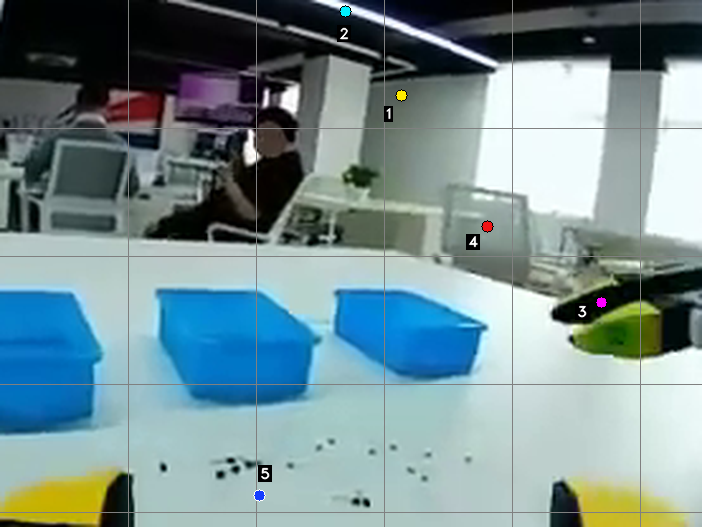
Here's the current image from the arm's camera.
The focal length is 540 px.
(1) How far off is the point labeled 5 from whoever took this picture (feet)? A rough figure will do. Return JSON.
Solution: {"answer_ft": 1}
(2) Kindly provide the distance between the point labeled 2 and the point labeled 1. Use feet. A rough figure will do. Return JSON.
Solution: {"answer_ft": 4}
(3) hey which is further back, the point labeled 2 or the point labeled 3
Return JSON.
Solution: {"answer": "point labeled 2"}
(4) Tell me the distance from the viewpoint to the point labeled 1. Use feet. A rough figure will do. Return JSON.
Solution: {"answer_ft": 17}
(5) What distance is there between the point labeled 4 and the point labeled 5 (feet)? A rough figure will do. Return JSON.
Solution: {"answer_ft": 8}
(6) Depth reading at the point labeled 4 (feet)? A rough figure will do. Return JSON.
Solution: {"answer_ft": 8}
